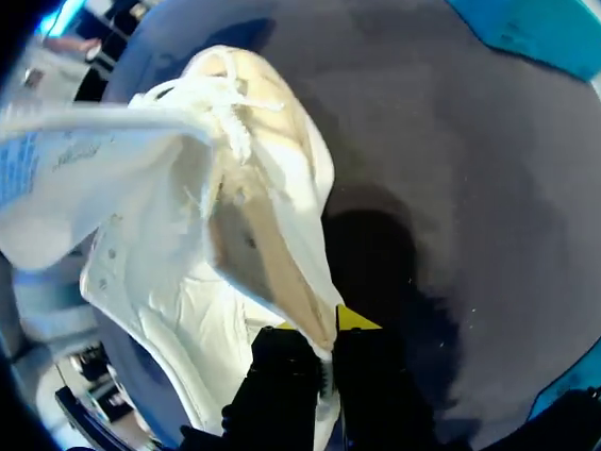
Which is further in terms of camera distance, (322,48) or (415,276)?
(322,48)

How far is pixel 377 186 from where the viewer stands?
0.474ft

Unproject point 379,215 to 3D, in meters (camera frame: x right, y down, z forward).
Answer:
(0.053, -0.007, 0.144)

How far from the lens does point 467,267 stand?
125mm

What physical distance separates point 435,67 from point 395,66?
1.54 inches

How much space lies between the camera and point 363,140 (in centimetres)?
14.8

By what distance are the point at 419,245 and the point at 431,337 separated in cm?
7.3

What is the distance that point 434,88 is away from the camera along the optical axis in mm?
134

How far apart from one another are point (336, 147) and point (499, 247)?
0.483ft

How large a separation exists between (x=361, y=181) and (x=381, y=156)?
2.3 cm

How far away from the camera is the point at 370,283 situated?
0.471ft

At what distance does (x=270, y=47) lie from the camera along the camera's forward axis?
0.568ft

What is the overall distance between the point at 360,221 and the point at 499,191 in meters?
0.116

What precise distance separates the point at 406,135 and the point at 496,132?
86mm

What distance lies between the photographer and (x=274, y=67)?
0.170 metres

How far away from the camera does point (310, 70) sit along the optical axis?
161 millimetres

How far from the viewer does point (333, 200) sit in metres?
0.152

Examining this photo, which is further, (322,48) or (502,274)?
(322,48)

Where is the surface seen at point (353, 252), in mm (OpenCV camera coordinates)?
(36, 18, 147)

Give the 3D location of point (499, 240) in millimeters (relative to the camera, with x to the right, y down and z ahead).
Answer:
(148, 12, 119)
